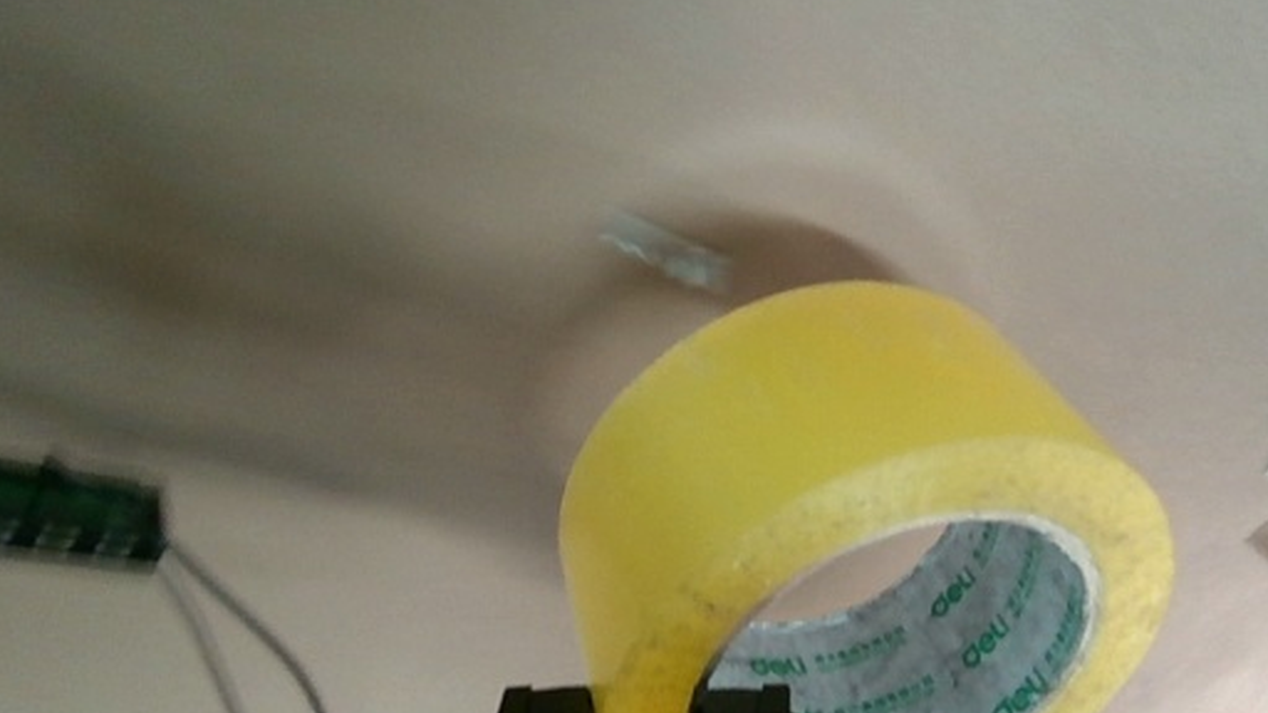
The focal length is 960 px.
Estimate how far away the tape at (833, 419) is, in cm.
15.0
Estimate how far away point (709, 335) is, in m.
0.161
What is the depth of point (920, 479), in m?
0.134
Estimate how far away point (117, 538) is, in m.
0.204
